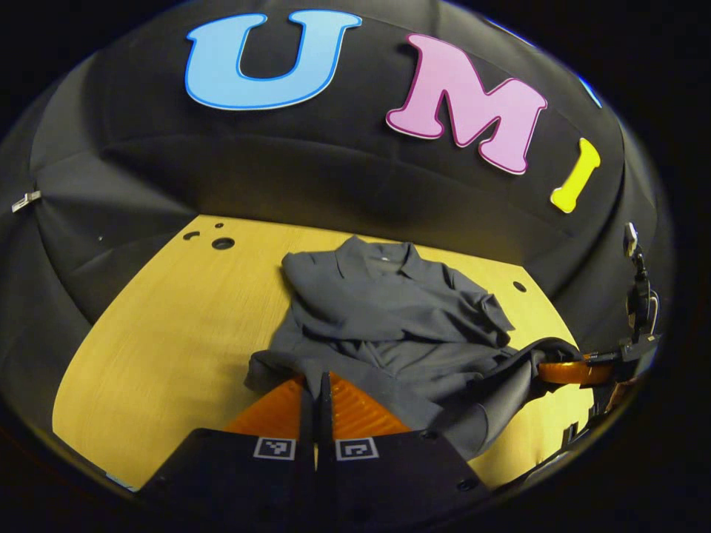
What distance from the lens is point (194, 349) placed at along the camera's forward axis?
25.4cm

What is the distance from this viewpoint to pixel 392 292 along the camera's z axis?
1.490 feet

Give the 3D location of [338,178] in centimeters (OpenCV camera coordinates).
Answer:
(-3.1, -20.9, 46.6)

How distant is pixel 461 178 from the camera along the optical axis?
18.07 inches

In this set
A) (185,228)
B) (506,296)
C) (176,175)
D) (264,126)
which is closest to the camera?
(264,126)

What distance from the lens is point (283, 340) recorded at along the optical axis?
30.5 cm

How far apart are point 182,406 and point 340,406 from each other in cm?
24.0

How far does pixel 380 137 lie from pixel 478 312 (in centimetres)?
41.2

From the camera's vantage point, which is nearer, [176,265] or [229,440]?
[229,440]

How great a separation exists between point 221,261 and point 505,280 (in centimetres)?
78.0

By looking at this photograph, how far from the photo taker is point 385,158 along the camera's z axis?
0.427m

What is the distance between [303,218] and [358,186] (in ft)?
0.551

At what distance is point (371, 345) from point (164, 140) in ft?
2.001

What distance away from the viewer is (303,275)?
387 mm

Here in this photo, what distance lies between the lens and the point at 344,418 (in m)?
0.086

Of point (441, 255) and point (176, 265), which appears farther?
point (441, 255)

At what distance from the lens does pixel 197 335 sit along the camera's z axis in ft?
0.900

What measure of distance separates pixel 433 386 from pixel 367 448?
262 millimetres

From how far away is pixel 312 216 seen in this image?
55.9cm

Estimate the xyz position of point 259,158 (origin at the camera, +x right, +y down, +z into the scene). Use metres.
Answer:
(-0.185, -0.254, 0.408)

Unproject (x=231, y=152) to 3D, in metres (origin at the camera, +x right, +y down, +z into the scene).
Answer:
(-0.242, -0.272, 0.385)

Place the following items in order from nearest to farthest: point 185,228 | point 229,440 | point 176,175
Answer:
point 229,440 → point 176,175 → point 185,228

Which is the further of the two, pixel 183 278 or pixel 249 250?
pixel 249 250
